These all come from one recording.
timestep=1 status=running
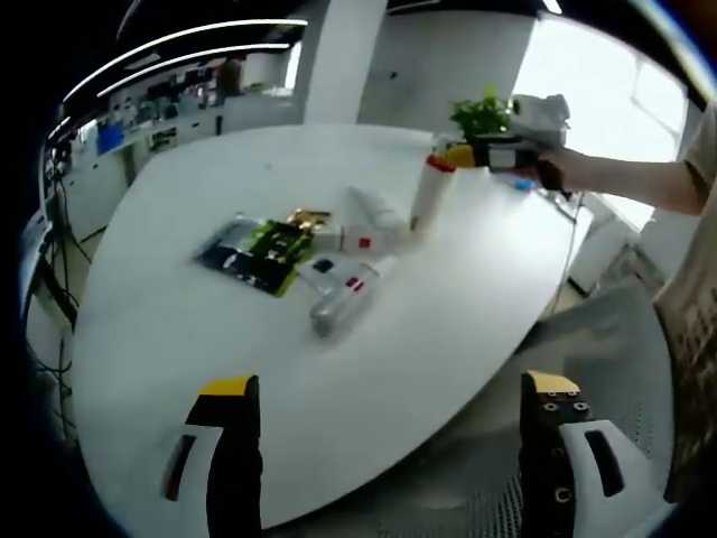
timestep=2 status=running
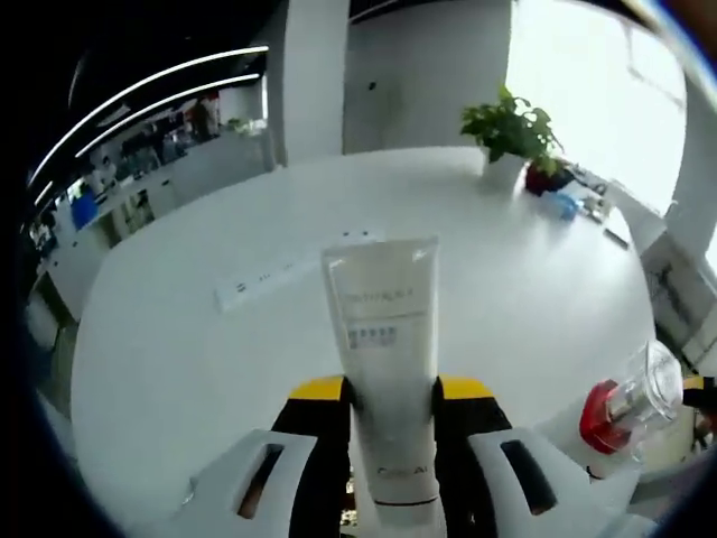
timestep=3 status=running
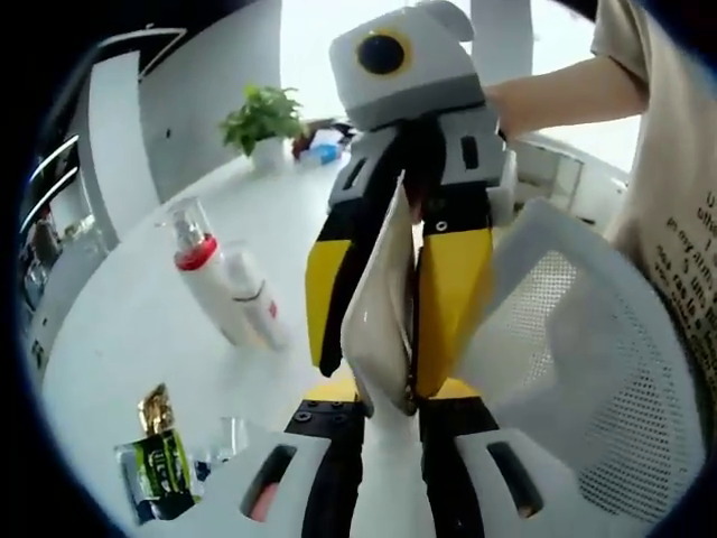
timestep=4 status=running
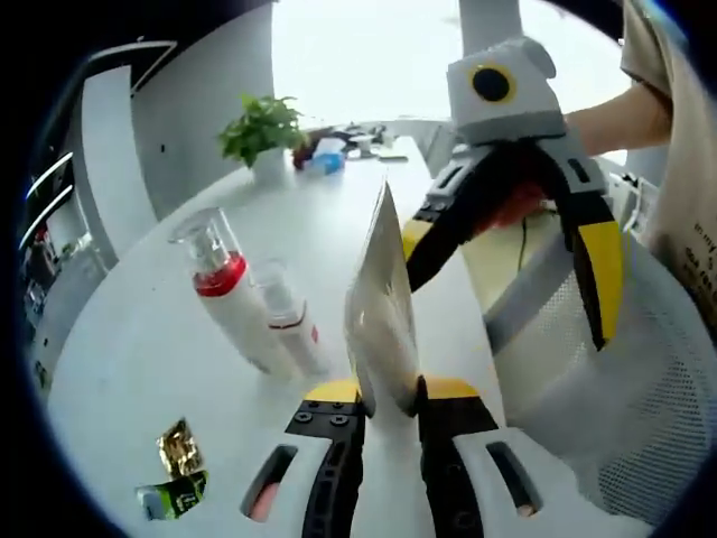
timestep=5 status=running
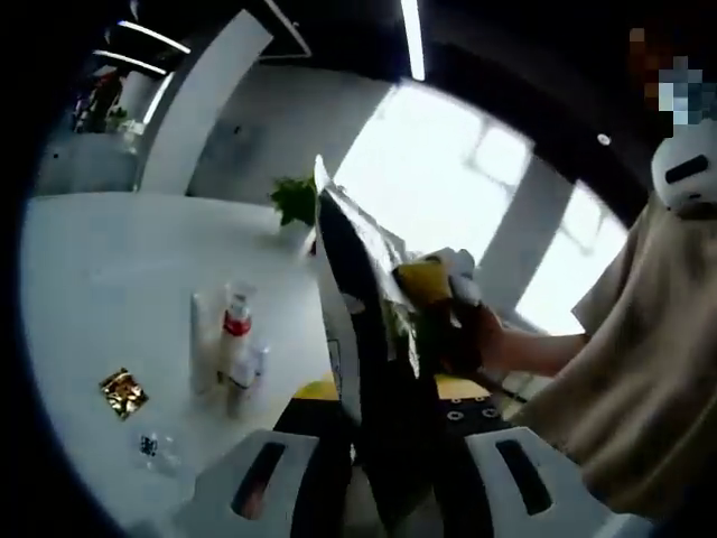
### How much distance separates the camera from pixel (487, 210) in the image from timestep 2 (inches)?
21.1 in.

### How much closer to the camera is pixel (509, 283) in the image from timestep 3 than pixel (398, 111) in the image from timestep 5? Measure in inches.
72.0 in.

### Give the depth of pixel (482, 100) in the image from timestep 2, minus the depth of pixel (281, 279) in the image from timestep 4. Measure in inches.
57.0 in.

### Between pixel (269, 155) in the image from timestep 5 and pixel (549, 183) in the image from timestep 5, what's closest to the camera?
Pixel (549, 183) in the image from timestep 5.

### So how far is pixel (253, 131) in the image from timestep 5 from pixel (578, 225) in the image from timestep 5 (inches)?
151.6 in.

